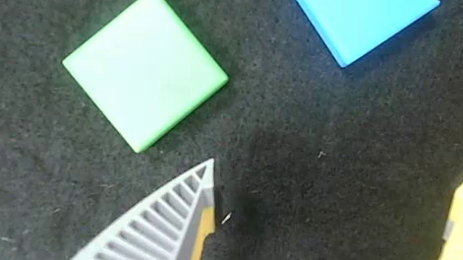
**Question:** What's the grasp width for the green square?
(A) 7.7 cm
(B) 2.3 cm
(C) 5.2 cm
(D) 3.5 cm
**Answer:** D

